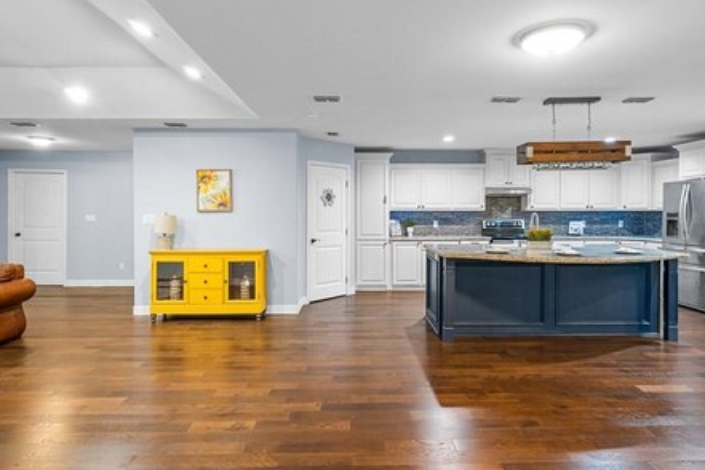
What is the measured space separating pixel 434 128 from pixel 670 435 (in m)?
4.08

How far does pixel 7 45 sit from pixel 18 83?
0.83m

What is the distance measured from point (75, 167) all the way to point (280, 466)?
763cm

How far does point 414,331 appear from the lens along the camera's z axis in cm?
502

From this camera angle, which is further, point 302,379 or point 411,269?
point 411,269

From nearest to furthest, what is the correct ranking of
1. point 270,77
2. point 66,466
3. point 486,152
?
1. point 66,466
2. point 270,77
3. point 486,152

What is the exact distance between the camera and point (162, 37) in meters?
3.35

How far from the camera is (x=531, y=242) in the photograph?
17.6 feet

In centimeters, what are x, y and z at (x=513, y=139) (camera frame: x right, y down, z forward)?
(237, -140, 651)

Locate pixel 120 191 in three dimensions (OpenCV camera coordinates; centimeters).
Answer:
(-404, -79, 814)

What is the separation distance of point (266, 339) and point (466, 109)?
314cm

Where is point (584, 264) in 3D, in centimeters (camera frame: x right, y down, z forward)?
(236, 29, 454)

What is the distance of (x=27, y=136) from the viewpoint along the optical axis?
6.64 metres

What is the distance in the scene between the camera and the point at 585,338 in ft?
15.3

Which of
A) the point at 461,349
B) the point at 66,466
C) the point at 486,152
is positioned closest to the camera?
the point at 66,466

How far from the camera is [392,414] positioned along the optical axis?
295 cm

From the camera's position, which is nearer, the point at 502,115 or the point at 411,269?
the point at 502,115

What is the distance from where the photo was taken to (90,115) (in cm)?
517

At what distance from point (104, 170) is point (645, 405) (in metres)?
8.42

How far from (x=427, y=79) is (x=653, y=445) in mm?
2846

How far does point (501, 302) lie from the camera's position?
4.76m

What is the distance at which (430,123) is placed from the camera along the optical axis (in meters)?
5.40

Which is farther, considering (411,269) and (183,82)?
(411,269)
